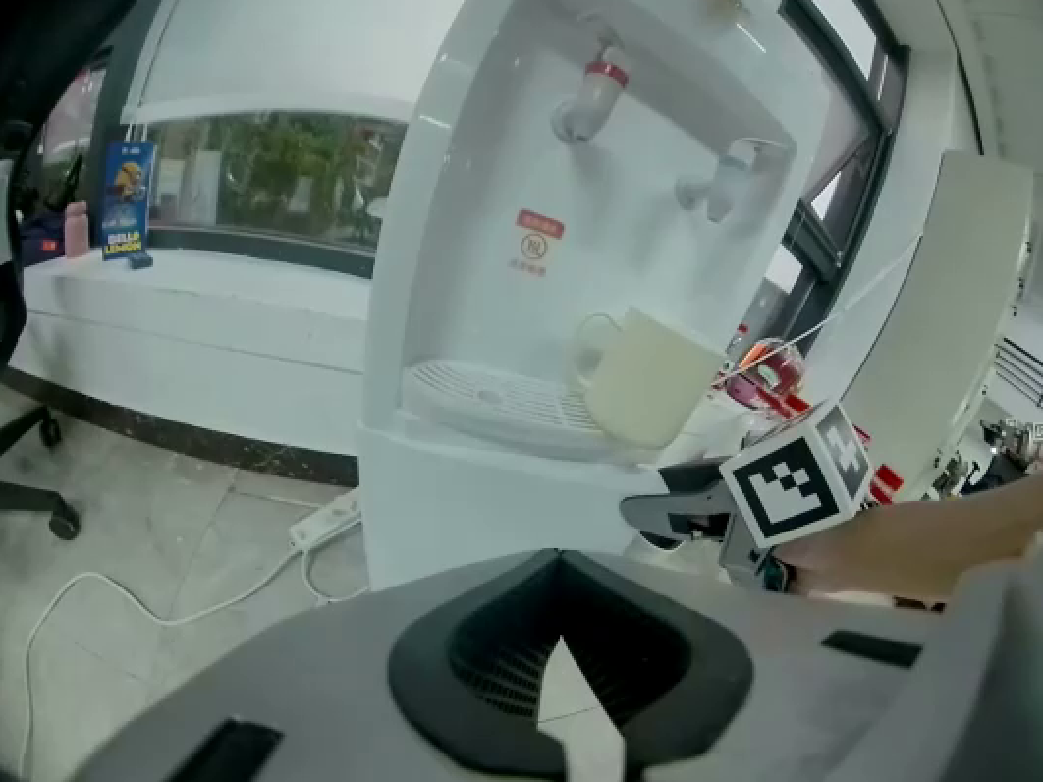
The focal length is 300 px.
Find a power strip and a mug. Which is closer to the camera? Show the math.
Power strip: at (336, 517), depth ~ 45.9 cm
Mug: at (651, 376), depth ~ 19.7 cm
Compare the depths: 19.7 < 45.9
Closer: mug
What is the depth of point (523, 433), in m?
0.22
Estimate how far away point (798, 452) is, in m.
0.14
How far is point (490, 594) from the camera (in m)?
0.07
